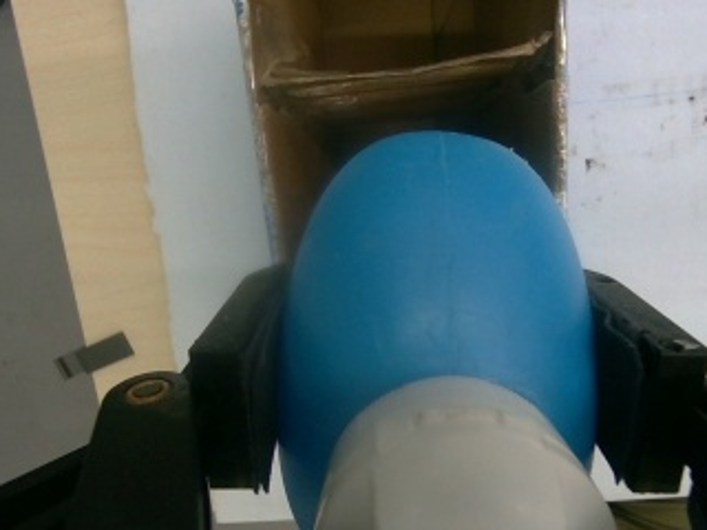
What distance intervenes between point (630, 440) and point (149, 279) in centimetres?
36.3

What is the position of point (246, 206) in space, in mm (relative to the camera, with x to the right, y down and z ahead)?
(-76, -42, 347)

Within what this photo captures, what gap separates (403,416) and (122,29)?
376 millimetres

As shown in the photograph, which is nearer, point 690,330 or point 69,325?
point 690,330

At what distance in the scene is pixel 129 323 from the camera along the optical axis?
1.272ft

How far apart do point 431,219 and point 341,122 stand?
0.198m

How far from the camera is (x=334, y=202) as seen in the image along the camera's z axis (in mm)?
88

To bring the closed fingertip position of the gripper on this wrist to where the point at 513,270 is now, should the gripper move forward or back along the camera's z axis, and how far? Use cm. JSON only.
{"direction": "back", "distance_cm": 3.6}

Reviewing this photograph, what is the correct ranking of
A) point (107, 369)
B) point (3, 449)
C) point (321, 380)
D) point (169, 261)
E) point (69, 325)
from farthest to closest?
point (3, 449) → point (69, 325) → point (107, 369) → point (169, 261) → point (321, 380)

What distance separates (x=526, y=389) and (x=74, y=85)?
1.291ft

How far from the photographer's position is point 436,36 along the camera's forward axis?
30.5 centimetres

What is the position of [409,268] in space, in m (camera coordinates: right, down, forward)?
(0.009, 0.001, 0.075)

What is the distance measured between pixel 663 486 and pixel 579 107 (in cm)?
29.1

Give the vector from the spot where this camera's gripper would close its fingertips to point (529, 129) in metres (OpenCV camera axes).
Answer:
(0.051, -0.059, 0.066)

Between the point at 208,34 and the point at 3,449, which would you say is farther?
the point at 3,449

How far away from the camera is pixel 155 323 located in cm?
38.4

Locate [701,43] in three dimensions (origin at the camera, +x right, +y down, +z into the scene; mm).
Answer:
(224, -143, 295)

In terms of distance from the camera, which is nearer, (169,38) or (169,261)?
(169,38)

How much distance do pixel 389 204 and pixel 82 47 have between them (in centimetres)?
36.2

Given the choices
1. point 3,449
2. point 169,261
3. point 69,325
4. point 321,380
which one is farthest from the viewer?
point 3,449

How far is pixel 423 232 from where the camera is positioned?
0.078 metres

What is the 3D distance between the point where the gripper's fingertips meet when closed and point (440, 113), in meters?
0.165

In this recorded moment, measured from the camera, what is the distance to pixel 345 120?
26.1 centimetres

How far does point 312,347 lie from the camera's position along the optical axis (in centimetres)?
7.7

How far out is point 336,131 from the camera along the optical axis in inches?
11.06

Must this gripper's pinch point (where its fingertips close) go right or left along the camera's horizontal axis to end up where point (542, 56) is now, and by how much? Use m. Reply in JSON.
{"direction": "right", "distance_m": 0.048}

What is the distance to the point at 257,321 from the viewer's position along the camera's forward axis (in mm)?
82
